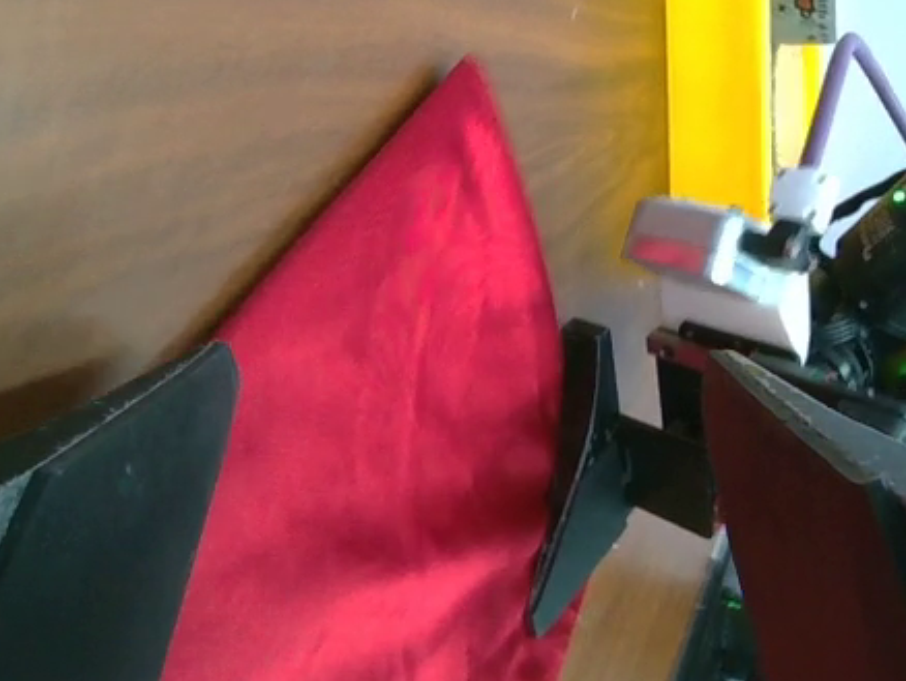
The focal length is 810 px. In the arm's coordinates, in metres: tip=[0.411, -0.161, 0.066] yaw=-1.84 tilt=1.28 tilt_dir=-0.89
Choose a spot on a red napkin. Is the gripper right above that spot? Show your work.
Red napkin: pixel (360, 582)
Going straight down, the gripper lands at: (230, 350)
Error right in the image ≈ 0.048 m
Error up in the image ≈ -0.066 m
Image right, in the arm's axes = (cos(yaw), sin(yaw)) = (cos(-1.84), sin(-1.84)) = (-0.266, -0.964)
Image up, in the arm's axes = (-sin(yaw), cos(yaw)) = (0.964, -0.266)
Move = error right · image right + error up · image up = 0.048 · (-0.266, -0.964) + (-0.066) · (0.964, -0.266) = (-0.076, -0.029) m
Target = tip + move = (0.411, -0.161) + (-0.076, -0.029) = (0.335, -0.190) m
Distance to move = √((-0.076)² + (-0.029)²) = 0.081 m
Lined up (within 0.02 m)? 0.081 ≥ 0.02, so no
